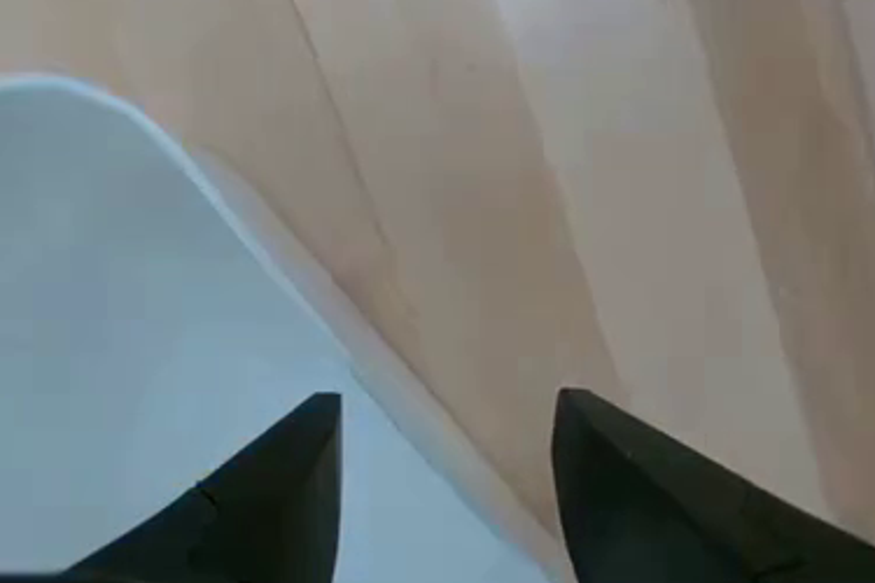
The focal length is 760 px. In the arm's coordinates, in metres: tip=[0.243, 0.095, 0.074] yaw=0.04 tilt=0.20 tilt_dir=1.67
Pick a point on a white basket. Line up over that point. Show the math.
White basket: pixel (101, 322)
Spot straight below the gripper: (413, 308)
Offset right in the picture ~ -0.083 m
Offset up in the picture ~ -0.004 m
Picture right, in the arm's axes = (cos(yaw), sin(yaw)) = (cos(0.04), sin(0.04)) = (0.999, 0.040)
Picture up, in the arm's axes = (-sin(yaw), cos(yaw)) = (-0.040, 0.999)
Move = offset right * picture right + offset up * picture up = -0.083 * (0.999, 0.040) + (-0.004) * (-0.040, 0.999) = (-0.083, -0.007) m
Target = tip + move = (0.243, 0.095) + (-0.083, -0.007) = (0.160, 0.088) m
Distance to move = sqrt((-0.083)**2 + (-0.007)**2) = 0.083 m
Lined up before moving (within 0.02 m)? 0.083 >= 0.02, so no
